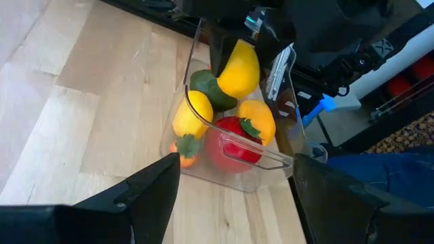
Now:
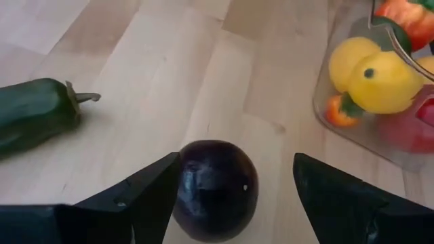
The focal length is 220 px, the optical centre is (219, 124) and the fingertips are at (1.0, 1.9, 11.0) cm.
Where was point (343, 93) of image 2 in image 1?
[182, 137]
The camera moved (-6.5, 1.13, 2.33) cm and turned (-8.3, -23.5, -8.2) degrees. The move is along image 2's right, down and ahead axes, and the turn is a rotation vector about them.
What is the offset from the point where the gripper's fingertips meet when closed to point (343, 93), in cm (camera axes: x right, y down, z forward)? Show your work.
In image 1: (182, 137)
Lens distortion: small
Corrected for the turn = (182, 137) rotated by (8.3, 23.5, 8.2) degrees = (274, 106)
Parallax in x = 274 - 343 = -69 px
Pixels from centre = 274 - 219 = 55 px
Depth = (focal length · move right - pixels from centre · move ahead) / parallax = (220 · (-6.5) - 55 · 2.33) / (-69) = (-1430 - 128.15) / (-69) = -1558.15 / (-69) = 22.6 cm
Right of the camera ≈ 12.9 cm
Down from the camera ≈ -3.2 cm
Offset = (right, down, depth) - fingertips = (12.9, -3.2, 22.6) - (1.0, 1.9, 11.0) = (11.9, -5.1, 11.6) cm
Between the fingers? no
